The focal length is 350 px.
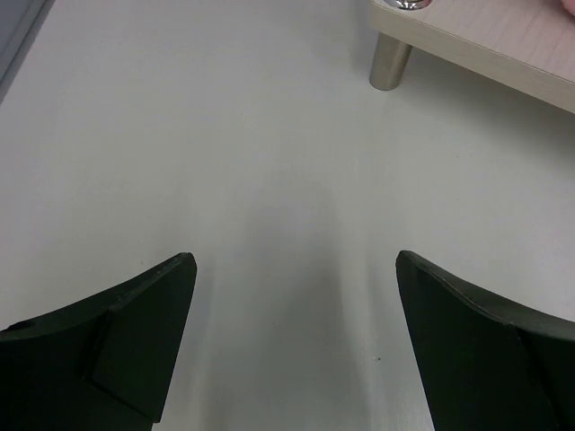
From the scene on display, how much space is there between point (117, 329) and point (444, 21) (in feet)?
0.723

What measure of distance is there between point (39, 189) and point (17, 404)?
0.674ft

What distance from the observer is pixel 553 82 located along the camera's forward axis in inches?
7.11

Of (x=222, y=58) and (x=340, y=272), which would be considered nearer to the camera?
(x=340, y=272)

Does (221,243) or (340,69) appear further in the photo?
(340,69)

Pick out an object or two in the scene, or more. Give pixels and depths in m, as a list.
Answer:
- shelf (485, 37): 0.191 m

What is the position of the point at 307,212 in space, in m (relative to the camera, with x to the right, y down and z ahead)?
(0.009, -0.002, 0.214)

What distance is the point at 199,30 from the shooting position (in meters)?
0.291

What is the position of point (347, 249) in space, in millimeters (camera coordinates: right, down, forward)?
(32, 19, 203)

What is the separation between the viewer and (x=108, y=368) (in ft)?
0.272

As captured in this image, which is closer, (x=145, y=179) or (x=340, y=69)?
(x=145, y=179)

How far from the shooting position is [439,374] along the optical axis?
0.340 ft

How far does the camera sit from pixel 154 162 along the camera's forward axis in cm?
23.1

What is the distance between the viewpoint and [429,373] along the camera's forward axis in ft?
0.367

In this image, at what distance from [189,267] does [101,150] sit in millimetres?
143

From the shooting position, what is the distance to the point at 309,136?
0.239 meters

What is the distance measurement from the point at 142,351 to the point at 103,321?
0.079 ft

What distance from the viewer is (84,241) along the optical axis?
207 millimetres
